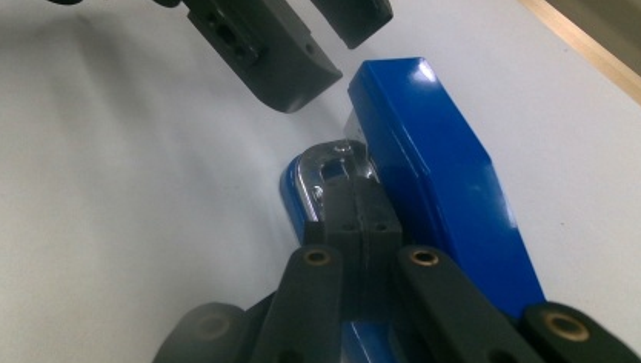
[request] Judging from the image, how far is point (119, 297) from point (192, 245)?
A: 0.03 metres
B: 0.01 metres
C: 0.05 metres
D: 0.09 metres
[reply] A
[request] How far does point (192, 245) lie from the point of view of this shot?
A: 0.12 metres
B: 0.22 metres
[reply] A
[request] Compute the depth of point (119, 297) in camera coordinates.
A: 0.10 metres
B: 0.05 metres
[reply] A
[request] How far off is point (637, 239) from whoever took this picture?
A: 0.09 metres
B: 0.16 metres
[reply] B
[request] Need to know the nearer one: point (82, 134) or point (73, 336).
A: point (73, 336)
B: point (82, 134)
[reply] A
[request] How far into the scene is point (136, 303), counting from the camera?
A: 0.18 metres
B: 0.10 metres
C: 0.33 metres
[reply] B
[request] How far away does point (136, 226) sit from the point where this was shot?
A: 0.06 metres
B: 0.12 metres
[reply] B
